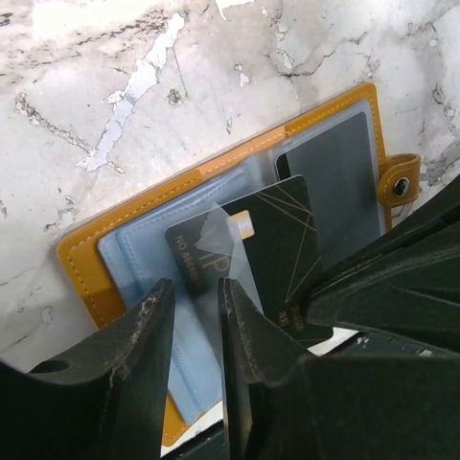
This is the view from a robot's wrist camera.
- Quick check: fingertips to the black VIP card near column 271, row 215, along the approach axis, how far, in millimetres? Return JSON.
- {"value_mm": 26}
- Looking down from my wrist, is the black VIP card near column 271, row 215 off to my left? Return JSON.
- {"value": false}
